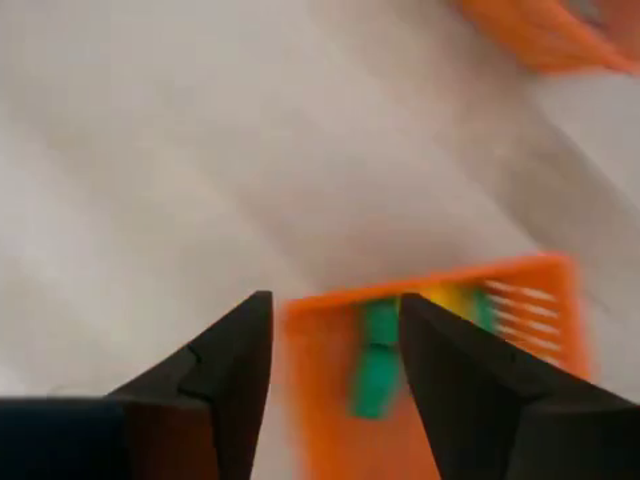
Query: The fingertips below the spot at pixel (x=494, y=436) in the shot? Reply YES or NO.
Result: NO
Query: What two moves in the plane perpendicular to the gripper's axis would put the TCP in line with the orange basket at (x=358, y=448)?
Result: 0.7 in right / 4.6 in down
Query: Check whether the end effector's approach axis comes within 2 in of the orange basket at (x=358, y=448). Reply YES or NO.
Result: NO
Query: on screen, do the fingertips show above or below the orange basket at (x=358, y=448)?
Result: above
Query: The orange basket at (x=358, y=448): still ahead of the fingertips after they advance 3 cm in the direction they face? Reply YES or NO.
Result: YES
